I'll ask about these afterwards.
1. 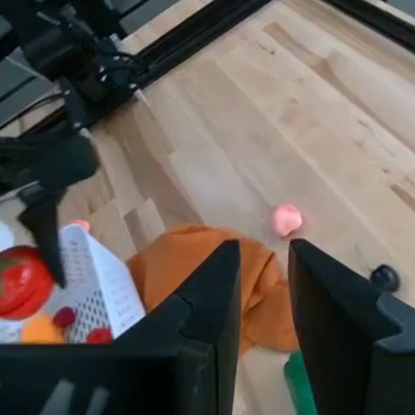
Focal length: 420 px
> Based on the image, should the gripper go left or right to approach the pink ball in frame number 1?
right
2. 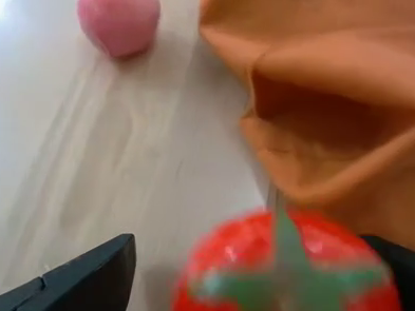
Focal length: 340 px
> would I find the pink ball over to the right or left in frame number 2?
left
